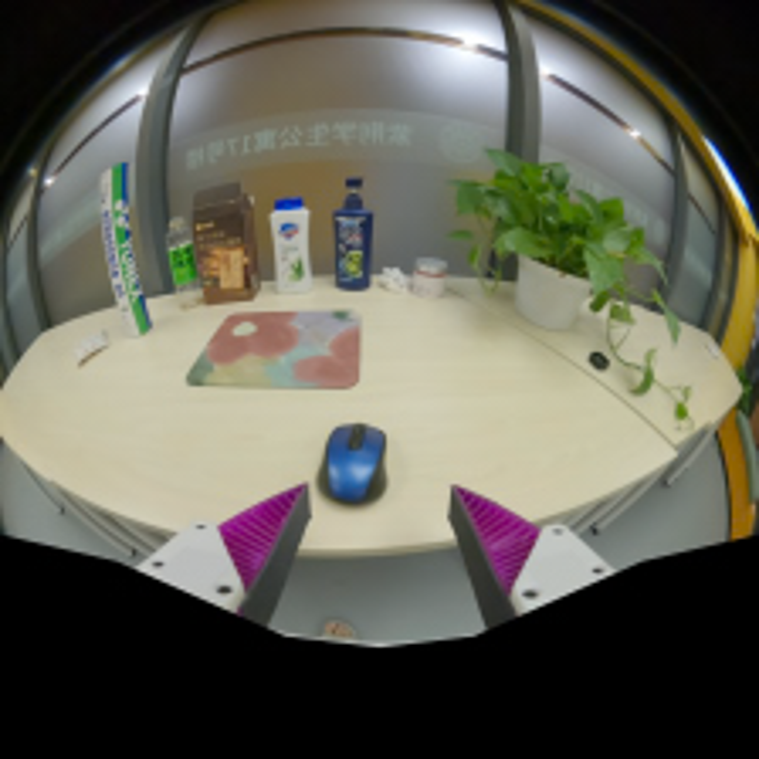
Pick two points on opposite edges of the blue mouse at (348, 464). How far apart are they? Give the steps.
Actual size ≈ 5.3 cm
Opposite edges: (323, 464), (384, 464)
Size in pixels = 384 − 323 = 61 px
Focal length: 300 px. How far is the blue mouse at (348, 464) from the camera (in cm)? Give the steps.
Depth = focal length × actual size ÷ size in pixels = 300 × 5.3 ÷ 61 = 26.1 cm
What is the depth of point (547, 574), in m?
0.066
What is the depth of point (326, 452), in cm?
26.0
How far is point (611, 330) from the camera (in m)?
0.575
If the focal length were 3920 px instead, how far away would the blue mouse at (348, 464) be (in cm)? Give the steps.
Depth = focal length × actual size ÷ size in pixels = 3920 × 5.3 ÷ 61 = 340.6 cm
